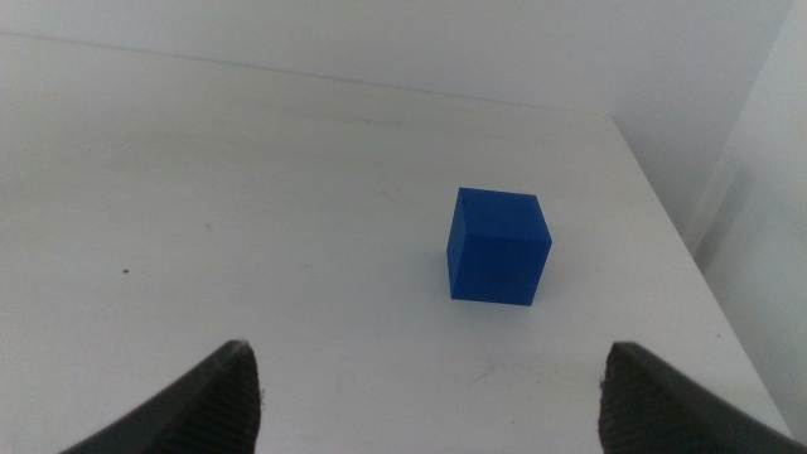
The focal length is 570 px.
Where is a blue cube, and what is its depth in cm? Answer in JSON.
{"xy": [499, 245], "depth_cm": 33.2}
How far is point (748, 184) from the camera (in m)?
0.590
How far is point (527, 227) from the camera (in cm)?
33.9
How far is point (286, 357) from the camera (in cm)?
30.7
